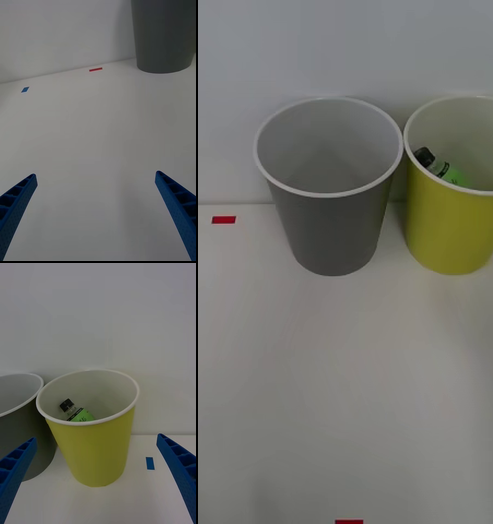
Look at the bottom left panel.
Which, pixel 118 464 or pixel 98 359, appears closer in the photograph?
pixel 118 464

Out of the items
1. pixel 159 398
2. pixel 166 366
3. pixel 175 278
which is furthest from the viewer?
pixel 159 398

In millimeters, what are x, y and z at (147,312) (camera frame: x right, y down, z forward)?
(107, -174, 334)

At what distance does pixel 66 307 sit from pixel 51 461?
1.303 feet

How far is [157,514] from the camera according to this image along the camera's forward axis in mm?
319

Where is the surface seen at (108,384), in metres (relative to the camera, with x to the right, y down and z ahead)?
(0.029, -0.026, 0.401)

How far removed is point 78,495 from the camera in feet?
1.193

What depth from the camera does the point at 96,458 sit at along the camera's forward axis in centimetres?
31.2

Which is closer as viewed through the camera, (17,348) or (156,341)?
(156,341)

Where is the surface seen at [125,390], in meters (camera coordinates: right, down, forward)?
(0.065, -0.010, 0.358)

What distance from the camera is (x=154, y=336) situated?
35.7 cm

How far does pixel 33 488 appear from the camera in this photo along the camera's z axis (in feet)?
1.269

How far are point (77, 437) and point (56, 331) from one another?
9.85 inches

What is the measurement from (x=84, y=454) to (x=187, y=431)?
1.180ft

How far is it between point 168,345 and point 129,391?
0.141 metres

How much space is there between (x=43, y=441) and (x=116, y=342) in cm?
29.9

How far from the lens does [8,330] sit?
0.383 meters

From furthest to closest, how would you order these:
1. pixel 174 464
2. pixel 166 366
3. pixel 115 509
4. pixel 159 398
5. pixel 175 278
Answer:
pixel 159 398 → pixel 166 366 → pixel 115 509 → pixel 175 278 → pixel 174 464

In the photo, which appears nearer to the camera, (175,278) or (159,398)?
(175,278)

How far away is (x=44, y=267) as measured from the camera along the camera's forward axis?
313 millimetres

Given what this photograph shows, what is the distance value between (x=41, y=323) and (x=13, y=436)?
257 millimetres

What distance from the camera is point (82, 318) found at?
354 millimetres

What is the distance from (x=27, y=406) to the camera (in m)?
0.316
